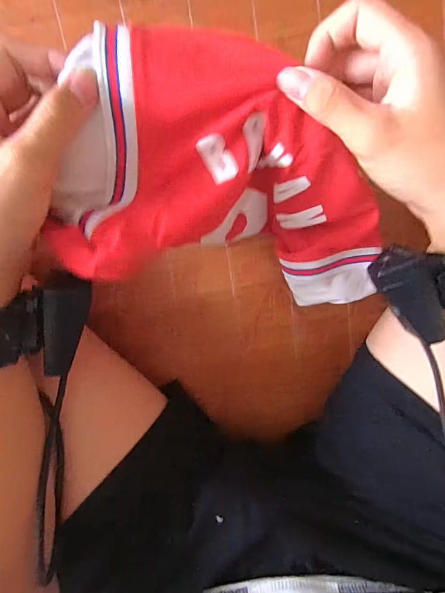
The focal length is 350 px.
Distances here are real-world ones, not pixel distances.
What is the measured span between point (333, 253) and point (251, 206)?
87 mm

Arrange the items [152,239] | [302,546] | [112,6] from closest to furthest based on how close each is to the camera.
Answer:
[152,239], [302,546], [112,6]

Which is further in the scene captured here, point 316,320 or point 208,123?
point 316,320

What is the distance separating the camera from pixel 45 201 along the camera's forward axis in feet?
0.671

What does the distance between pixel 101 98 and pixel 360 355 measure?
1.041 ft

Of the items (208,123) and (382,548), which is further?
(382,548)

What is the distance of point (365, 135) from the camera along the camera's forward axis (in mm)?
199

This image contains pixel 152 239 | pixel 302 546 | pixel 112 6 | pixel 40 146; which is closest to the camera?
pixel 40 146

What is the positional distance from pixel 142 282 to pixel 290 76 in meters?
0.228

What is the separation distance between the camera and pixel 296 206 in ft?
0.948

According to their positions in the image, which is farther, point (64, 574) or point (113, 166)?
point (64, 574)

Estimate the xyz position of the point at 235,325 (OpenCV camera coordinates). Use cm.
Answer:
(1.3, 3.1, 38.1)

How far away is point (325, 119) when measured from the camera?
205 millimetres

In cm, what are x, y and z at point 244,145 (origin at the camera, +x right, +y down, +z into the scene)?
(1.5, -10.1, 23.6)

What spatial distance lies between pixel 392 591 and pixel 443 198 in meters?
0.299

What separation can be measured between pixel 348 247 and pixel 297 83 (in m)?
0.151

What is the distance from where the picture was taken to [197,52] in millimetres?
209

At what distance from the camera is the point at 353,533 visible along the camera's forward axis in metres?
0.305

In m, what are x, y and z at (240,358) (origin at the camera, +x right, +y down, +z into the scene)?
(0.020, 0.068, 0.390)

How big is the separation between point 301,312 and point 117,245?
0.752ft

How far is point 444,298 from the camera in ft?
0.764

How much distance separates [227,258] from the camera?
0.361 metres

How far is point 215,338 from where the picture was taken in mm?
386
